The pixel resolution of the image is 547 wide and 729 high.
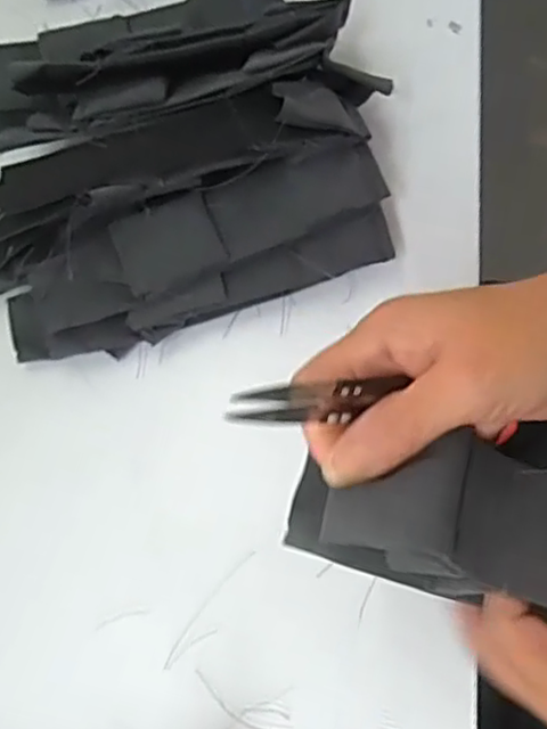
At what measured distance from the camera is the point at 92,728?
393mm

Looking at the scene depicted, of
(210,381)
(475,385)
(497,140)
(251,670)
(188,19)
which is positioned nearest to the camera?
(475,385)

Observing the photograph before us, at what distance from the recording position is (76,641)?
406 mm

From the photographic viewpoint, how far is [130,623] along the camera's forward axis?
40.3 centimetres

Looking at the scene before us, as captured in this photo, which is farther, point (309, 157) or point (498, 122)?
point (498, 122)

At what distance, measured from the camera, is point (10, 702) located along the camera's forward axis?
1.318ft

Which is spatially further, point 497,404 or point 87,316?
point 87,316

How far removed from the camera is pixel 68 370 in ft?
1.435

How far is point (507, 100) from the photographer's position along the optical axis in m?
1.315

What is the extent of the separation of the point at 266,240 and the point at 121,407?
4.83 inches

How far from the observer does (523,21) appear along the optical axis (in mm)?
1318

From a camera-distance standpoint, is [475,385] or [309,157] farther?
[309,157]

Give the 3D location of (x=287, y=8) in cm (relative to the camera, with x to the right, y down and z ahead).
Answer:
(0.9, -20.5, 42.3)

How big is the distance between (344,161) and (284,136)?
3.7 centimetres

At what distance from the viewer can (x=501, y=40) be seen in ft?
4.359

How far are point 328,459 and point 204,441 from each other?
18.2 centimetres

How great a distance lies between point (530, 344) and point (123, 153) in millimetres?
260

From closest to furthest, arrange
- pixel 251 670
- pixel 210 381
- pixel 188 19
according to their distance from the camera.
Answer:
pixel 251 670 → pixel 210 381 → pixel 188 19

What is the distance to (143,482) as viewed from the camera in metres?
0.421

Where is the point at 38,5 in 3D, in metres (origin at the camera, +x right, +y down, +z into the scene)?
(-0.161, -0.250, 0.523)

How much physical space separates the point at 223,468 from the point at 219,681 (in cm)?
10.4

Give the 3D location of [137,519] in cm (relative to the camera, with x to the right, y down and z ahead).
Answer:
(-7.1, 8.2, 41.7)

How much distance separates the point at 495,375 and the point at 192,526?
0.746 feet
